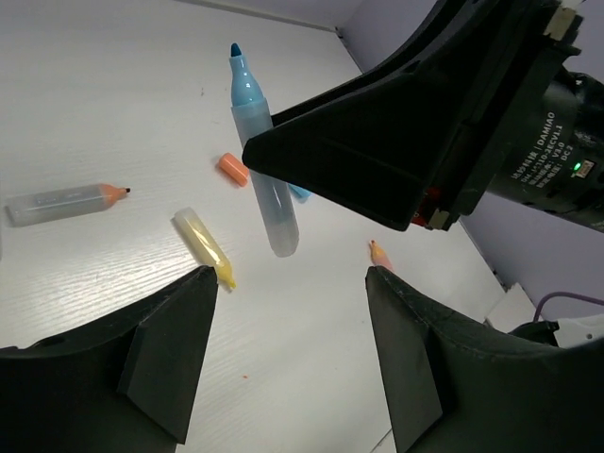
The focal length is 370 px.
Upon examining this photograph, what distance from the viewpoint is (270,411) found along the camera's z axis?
0.366 m

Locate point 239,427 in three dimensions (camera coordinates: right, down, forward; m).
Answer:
(-0.061, 0.182, 0.342)

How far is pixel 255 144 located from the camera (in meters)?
0.159

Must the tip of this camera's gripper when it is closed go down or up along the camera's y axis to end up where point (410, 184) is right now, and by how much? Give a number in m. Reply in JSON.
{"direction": "up", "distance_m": 0.036}

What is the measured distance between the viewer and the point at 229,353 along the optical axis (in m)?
0.370

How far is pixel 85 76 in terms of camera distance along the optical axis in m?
0.423

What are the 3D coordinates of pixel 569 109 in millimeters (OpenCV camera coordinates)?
(107, -50, 148)

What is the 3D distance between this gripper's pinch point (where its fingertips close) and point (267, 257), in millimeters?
305

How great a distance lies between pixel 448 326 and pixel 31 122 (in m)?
0.434

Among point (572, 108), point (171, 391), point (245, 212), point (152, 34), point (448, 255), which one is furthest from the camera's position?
point (448, 255)

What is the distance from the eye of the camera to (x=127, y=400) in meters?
0.078

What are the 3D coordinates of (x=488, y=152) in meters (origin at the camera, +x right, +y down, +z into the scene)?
(0.070, -0.030, 0.139)

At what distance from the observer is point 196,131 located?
1.574 ft

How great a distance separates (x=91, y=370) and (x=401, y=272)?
0.557m

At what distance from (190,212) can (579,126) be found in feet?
1.155

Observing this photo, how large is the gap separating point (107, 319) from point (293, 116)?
0.411ft

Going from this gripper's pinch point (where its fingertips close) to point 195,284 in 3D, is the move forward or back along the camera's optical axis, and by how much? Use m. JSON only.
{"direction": "back", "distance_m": 0.025}

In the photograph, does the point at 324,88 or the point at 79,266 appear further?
the point at 324,88

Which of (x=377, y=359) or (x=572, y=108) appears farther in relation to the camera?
(x=377, y=359)

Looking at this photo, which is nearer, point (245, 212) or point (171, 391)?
point (171, 391)

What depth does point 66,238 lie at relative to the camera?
13.12 inches

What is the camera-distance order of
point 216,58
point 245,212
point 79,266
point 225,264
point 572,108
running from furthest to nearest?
point 216,58
point 245,212
point 225,264
point 79,266
point 572,108

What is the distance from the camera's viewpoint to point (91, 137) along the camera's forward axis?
1.285ft

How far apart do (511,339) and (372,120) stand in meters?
0.098

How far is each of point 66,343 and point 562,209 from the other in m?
0.194

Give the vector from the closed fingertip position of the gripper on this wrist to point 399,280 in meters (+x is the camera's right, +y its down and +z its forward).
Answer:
(0.037, 0.000, -0.028)

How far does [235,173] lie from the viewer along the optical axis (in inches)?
18.40
